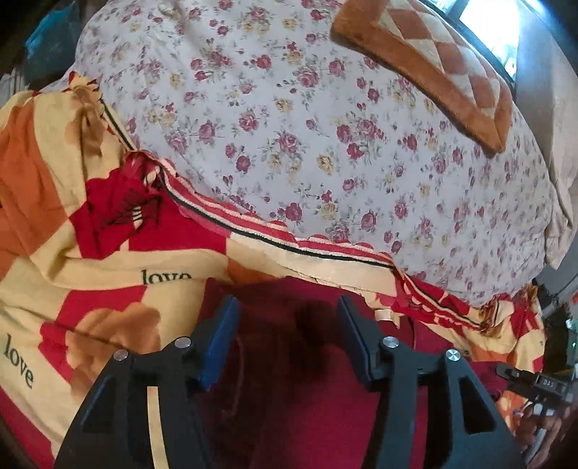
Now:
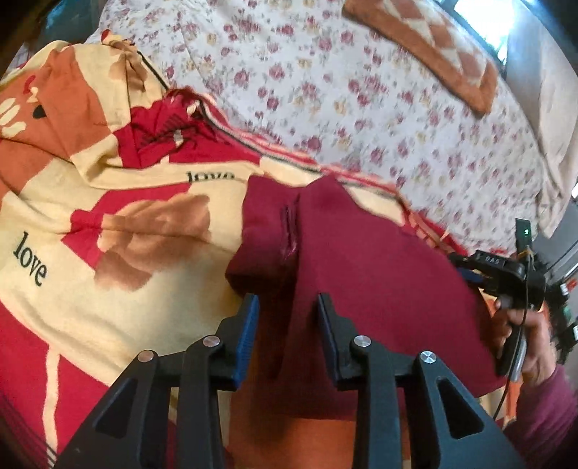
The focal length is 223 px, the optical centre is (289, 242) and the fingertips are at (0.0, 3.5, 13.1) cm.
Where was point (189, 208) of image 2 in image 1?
[142, 327]
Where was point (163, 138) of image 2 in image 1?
[121, 218]
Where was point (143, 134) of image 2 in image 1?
[101, 214]
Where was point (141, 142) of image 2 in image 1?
[100, 225]
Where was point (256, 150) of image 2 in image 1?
[224, 225]
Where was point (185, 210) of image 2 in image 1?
[138, 329]
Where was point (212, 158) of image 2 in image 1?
[174, 244]
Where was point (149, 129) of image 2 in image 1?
[105, 210]
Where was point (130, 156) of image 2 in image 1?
[88, 244]
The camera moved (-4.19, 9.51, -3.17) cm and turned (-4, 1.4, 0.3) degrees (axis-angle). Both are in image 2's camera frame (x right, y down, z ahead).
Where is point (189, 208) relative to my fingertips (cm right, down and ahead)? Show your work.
In image 1: (142, 327)
Lens distortion: too large to triangulate
Depth by eye ≈ 18.2 cm
Right of the camera ≈ -8.8 cm
Down from the camera ≈ -3.0 cm
From the fingertips = (right, down, depth) - fingertips = (-8.8, -3.0, 18.2) - (0.0, 3.5, 13.1) = (-8.8, -6.5, 5.1) cm
Would closing now pinch that exact spot? no
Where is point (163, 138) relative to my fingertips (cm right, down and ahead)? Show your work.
In image 1: (121, 218)
Lens distortion: too large to triangulate
Depth by eye ≈ 23.4 cm
Right of the camera ≈ -16.5 cm
Down from the camera ≈ -13.6 cm
From the fingertips = (right, down, depth) - fingertips = (-16.5, -13.6, 23.4) - (0.0, 3.5, 13.1) = (-16.5, -17.1, 10.3) cm
Would closing now pinch that exact spot? no
